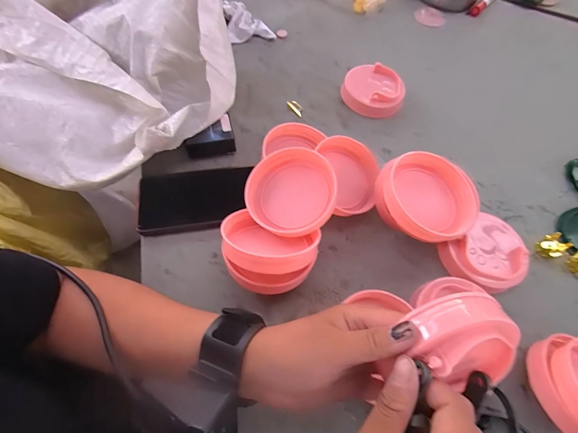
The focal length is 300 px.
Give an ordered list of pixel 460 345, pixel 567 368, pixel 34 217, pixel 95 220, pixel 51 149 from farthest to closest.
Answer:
pixel 95 220
pixel 34 217
pixel 51 149
pixel 567 368
pixel 460 345

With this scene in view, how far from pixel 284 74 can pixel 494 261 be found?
40.0 cm

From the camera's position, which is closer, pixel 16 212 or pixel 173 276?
pixel 173 276

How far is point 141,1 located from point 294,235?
1.366ft

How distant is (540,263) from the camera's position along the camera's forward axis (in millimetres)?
361

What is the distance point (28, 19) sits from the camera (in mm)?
442

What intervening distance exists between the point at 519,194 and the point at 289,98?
355 millimetres

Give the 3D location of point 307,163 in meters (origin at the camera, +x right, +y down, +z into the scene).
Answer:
(0.021, -0.059, 0.335)

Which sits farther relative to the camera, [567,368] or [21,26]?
[21,26]

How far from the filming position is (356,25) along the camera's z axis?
22.22 inches

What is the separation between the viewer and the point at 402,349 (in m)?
0.18

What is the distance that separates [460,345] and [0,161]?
537 mm

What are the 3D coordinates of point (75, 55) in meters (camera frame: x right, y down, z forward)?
(-0.290, -0.219, 0.419)

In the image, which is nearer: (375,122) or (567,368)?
(567,368)

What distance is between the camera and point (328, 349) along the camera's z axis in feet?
0.62

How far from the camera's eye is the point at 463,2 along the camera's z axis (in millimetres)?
588

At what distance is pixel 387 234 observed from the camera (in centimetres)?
37.2

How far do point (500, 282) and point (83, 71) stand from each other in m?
0.58

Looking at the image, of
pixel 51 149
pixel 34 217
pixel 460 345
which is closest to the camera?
pixel 460 345

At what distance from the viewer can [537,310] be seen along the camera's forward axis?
0.33 meters

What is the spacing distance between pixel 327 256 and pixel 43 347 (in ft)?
0.90

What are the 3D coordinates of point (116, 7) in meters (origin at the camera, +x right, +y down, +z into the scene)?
(-0.244, -0.297, 0.435)

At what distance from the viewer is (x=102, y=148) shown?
39.3 centimetres
